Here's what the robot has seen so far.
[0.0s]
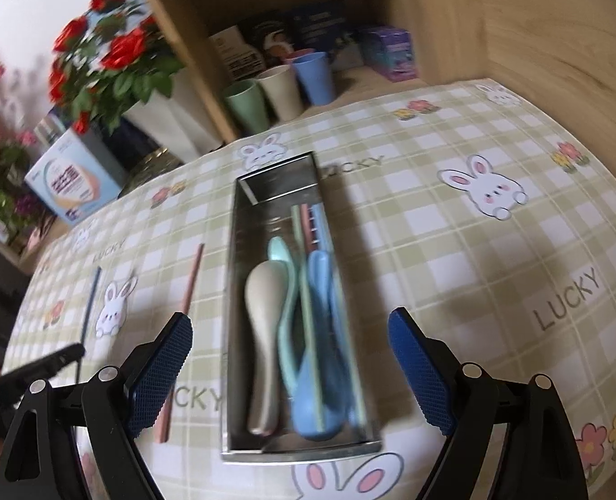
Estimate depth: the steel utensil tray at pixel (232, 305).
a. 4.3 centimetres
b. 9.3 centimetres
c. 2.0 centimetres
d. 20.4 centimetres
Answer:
d. 20.4 centimetres
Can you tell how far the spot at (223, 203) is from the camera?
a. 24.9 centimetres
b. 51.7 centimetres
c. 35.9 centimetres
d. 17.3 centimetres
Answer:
c. 35.9 centimetres
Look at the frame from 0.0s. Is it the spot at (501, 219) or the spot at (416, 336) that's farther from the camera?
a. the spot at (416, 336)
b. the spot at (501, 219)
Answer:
b. the spot at (501, 219)
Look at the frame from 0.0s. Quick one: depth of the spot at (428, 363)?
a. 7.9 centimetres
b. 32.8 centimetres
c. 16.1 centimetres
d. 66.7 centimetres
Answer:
a. 7.9 centimetres
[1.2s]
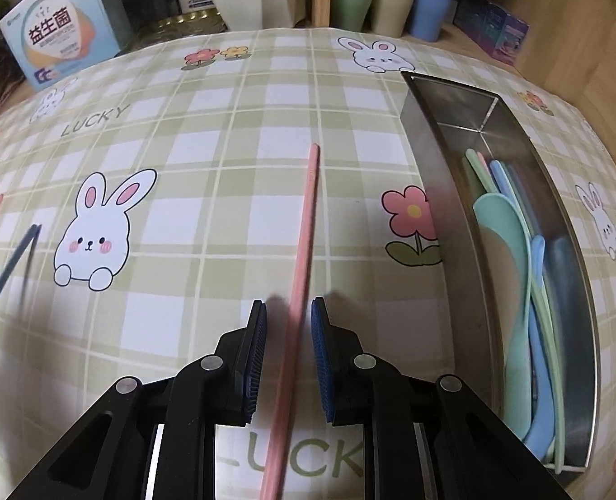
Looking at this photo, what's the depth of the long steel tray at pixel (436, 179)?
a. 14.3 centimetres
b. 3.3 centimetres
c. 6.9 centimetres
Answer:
a. 14.3 centimetres
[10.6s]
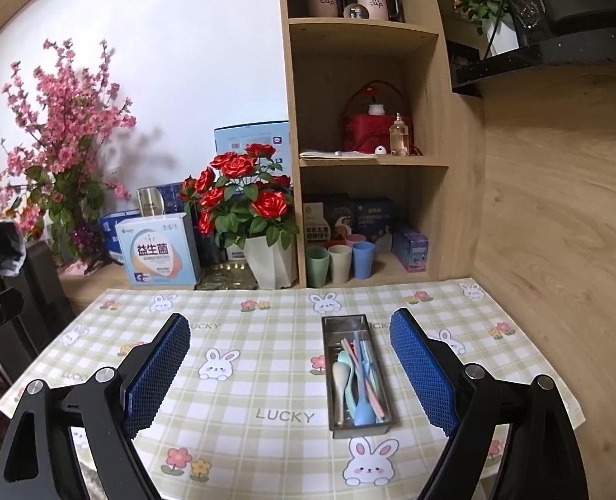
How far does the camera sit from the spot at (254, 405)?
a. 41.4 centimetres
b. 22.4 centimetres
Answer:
a. 41.4 centimetres
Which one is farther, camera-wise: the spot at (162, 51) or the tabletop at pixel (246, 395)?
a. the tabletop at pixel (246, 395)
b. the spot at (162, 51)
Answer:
b. the spot at (162, 51)
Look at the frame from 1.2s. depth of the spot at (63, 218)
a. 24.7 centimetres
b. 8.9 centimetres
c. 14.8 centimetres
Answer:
c. 14.8 centimetres
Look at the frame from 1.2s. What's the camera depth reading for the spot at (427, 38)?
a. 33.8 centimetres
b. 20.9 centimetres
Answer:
a. 33.8 centimetres
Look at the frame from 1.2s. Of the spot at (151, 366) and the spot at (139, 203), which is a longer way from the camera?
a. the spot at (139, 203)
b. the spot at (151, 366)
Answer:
a. the spot at (139, 203)
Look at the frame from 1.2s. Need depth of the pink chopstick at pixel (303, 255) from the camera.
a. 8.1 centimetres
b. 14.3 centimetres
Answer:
b. 14.3 centimetres
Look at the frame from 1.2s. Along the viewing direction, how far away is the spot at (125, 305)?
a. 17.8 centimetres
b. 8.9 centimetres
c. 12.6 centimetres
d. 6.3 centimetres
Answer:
c. 12.6 centimetres
